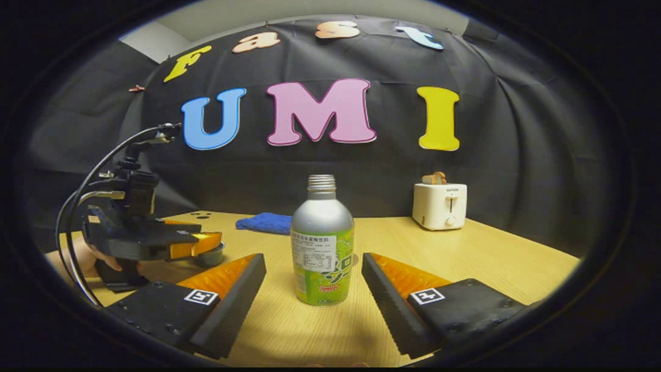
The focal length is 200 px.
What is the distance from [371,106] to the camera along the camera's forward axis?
2.143ft

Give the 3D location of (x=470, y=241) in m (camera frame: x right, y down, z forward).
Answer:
(0.385, 0.168, 0.411)

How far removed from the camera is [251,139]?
68.0cm

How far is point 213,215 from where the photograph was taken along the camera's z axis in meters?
0.696

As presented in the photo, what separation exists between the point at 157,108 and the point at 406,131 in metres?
1.179

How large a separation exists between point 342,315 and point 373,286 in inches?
4.69

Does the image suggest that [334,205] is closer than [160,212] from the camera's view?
Yes

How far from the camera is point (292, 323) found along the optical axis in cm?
16.7

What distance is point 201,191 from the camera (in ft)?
2.360

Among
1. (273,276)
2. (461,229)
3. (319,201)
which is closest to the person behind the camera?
(319,201)

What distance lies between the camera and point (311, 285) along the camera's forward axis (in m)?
0.198

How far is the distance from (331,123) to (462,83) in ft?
2.172

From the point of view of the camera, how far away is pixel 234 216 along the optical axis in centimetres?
70.6

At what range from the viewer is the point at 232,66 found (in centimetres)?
61.4

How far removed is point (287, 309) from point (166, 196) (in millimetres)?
834

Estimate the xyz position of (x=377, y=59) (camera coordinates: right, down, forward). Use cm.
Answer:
(20.3, -57.7, 61.3)

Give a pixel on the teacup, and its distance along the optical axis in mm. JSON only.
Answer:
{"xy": [209, 259], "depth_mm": 271}

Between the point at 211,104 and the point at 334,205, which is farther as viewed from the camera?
the point at 211,104
